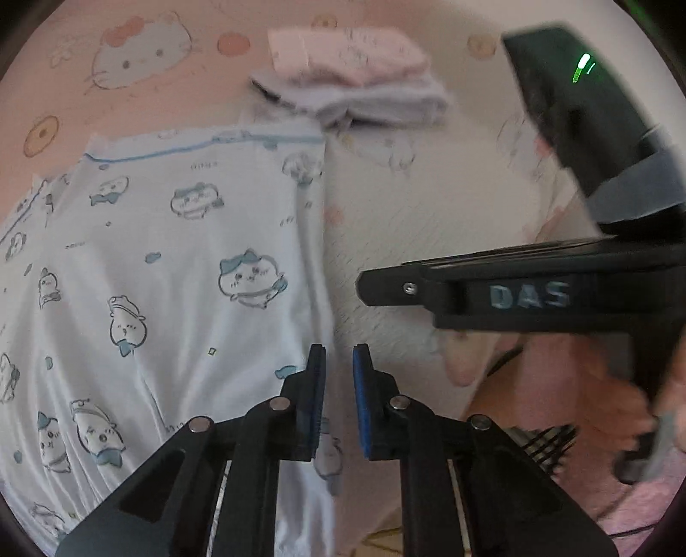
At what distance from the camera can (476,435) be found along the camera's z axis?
0.065 metres

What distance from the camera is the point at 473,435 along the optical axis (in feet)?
0.216

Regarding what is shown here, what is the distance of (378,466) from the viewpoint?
0.122m

